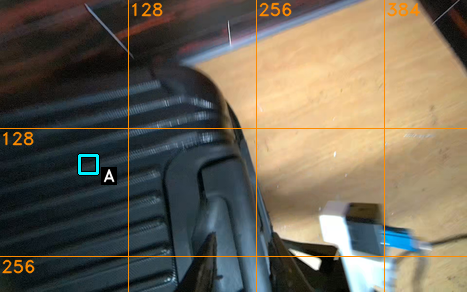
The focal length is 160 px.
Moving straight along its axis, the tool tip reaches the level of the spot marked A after 2 inches.
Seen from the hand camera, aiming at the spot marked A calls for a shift up.
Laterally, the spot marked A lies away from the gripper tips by 5 inches to the left.
